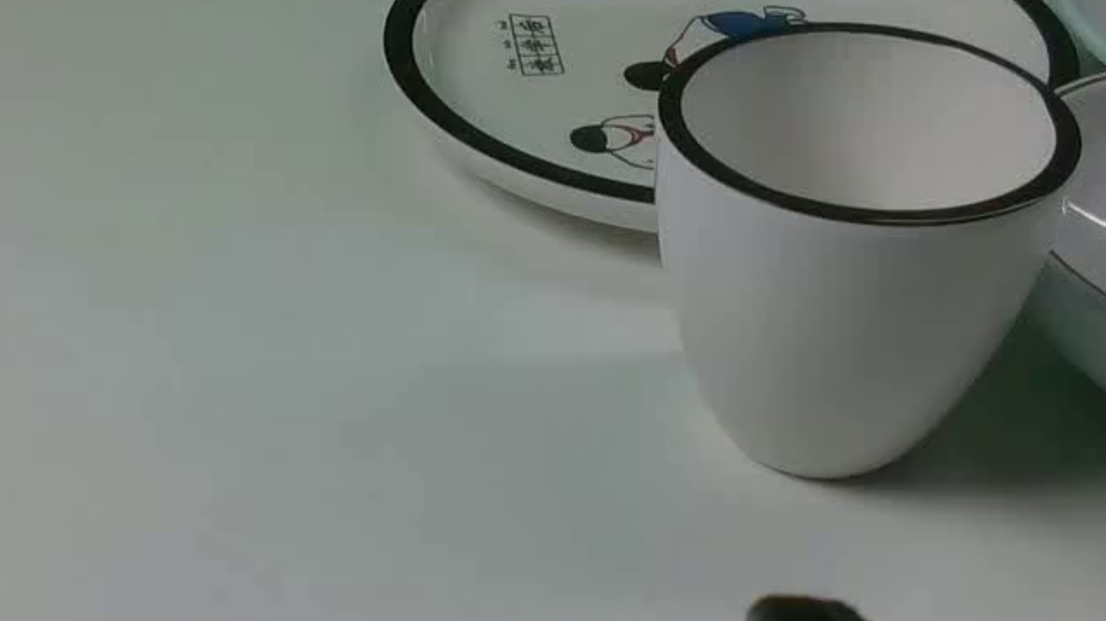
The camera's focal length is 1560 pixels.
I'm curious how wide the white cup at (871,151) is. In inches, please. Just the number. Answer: 2.7
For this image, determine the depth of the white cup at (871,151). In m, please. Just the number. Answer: 0.327
